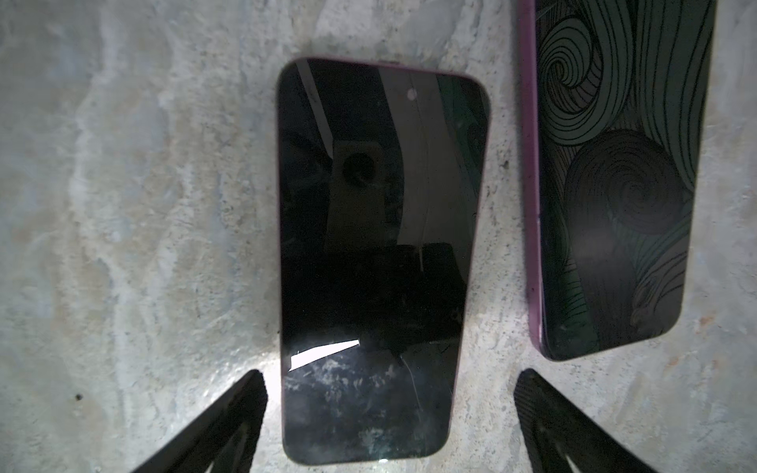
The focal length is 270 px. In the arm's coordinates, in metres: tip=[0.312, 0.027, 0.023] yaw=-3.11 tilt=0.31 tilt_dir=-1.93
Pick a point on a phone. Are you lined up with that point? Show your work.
Phone: at (381, 245)
Spot straight below the gripper: (382, 360)
Error right in the picture: about -0.001 m
Error up in the picture: about 0.045 m
Picture right, in the arm's axes = (cos(yaw), sin(yaw)) = (cos(-3.11), sin(-3.11)) = (-1.000, -0.032)
Picture up, in the arm's axes = (-sin(yaw), cos(yaw)) = (0.032, -1.000)
Move = error right * picture right + error up * picture up = -0.001 * (-1.000, -0.032) + 0.045 * (0.032, -1.000) = (0.002, -0.045) m
New position = tip + move = (0.312, 0.027) + (0.002, -0.045) = (0.314, -0.018) m
Length of the move = sqrt(0.002^2 + (-0.045)^2) = 0.045 m
Lined up (within 0.02 m)? 0.045 >= 0.02, so no
